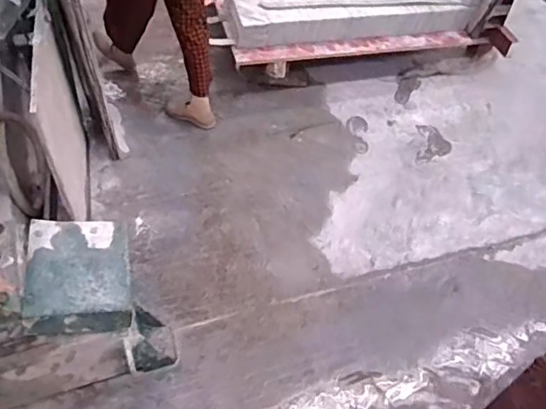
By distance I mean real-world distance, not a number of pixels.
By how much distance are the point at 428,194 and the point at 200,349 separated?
3.062 feet

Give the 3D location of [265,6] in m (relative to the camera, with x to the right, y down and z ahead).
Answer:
(-0.025, -0.711, 1.919)

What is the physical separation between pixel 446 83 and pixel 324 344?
4.325 feet

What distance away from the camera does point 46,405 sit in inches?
49.61

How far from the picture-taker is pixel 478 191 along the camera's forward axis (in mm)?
1864

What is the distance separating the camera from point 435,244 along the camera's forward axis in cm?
171.1

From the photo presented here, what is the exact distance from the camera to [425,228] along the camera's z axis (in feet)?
5.725

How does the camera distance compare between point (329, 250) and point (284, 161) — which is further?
point (284, 161)

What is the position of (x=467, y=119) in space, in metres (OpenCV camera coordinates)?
(0.761, -0.332, 2.095)

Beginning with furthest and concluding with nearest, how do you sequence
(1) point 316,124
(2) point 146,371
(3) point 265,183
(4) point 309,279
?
(1) point 316,124 > (3) point 265,183 > (4) point 309,279 > (2) point 146,371

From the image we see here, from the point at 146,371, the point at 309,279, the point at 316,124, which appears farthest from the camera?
the point at 316,124

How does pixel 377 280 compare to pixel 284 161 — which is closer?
pixel 377 280

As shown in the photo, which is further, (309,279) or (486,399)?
(309,279)

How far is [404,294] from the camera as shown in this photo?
1.589 metres

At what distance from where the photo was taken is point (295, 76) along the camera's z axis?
6.955 feet

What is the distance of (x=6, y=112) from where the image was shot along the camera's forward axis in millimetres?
1695

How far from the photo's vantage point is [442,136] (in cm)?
203.4

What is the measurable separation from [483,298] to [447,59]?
44.44 inches

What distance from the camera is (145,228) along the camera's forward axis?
1.655m

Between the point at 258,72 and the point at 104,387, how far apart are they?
4.549 feet

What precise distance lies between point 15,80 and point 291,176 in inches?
38.57

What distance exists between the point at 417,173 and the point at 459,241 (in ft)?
1.015

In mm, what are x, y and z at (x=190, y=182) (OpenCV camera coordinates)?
(-280, -73, 1812)
